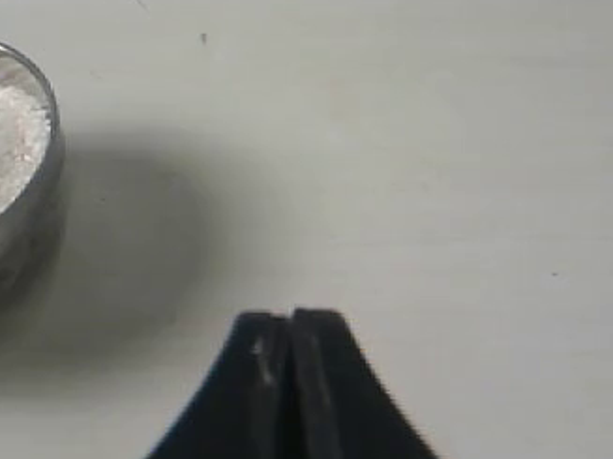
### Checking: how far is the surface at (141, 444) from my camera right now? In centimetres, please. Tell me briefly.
In this image, the depth of the surface at (141, 444) is roughly 31.6 centimetres.

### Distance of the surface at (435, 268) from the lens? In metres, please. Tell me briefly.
The depth of the surface at (435, 268) is 0.363 metres.

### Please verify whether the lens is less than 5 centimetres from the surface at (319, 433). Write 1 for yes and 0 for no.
0

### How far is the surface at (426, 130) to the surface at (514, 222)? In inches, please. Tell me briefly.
A string stretched from the surface at (426, 130) to the surface at (514, 222) would measure 2.5 inches.

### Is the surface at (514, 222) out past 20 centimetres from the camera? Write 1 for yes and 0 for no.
1

